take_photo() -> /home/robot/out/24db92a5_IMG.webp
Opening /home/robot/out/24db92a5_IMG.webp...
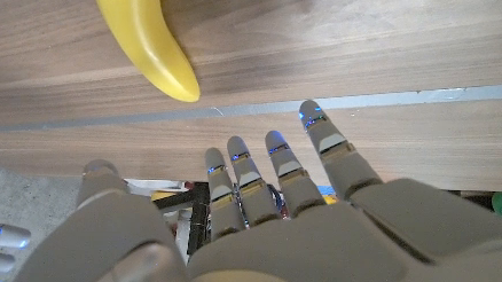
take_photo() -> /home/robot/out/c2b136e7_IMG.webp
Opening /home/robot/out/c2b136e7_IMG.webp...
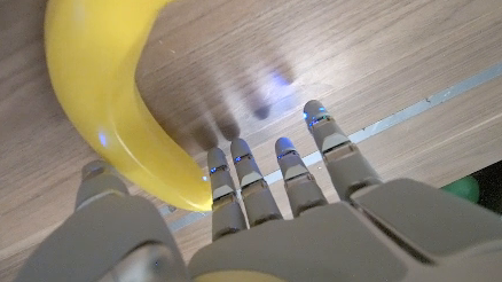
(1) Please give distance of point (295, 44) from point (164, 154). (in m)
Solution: 0.104 meters
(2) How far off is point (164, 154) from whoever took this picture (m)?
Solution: 0.143 meters
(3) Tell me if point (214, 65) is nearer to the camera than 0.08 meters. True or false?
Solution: False
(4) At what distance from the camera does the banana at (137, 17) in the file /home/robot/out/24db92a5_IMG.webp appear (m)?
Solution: 0.147 meters
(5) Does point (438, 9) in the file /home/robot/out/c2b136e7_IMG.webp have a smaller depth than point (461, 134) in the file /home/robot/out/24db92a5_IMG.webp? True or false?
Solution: True
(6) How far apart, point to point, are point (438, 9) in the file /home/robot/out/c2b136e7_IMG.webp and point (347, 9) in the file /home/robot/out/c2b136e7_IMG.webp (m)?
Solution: 0.077 meters
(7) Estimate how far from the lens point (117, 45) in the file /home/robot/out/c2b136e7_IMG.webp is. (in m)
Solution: 0.099 meters
